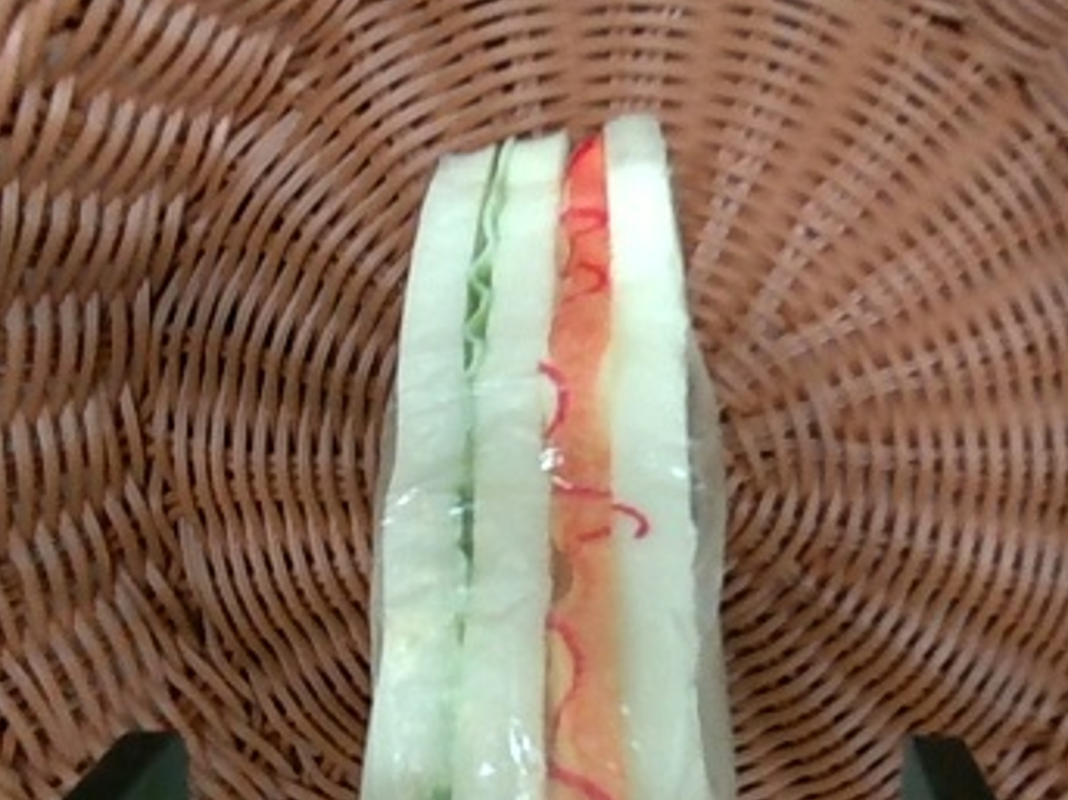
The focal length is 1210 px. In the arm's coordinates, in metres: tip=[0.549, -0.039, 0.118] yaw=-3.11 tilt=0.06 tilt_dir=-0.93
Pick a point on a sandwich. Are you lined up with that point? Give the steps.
Sandwich: at (549, 602)
Spot straight below the gripper: (554, 754)
Error right in the picture ≈ 0.000 m
Error up in the picture ≈ 0.019 m
Picture right, in the arm's axes = (cos(yaw), sin(yaw)) = (cos(-3.11), sin(-3.11)) = (-1.000, -0.032)
Picture up, in the arm's axes = (-sin(yaw), cos(yaw)) = (0.032, -1.000)
Move = error right · picture right + error up · picture up = 0.000 · (-1.000, -0.032) + 0.019 · (0.032, -1.000) = (0.001, -0.019) m
Target = tip + move = (0.549, -0.039) + (0.001, -0.019) = (0.550, -0.058) m
Length of the move = √(0.001² + (-0.019)²) = 0.019 m
Lined up (within 0.02 m)? 0.019 < 0.02, so yes
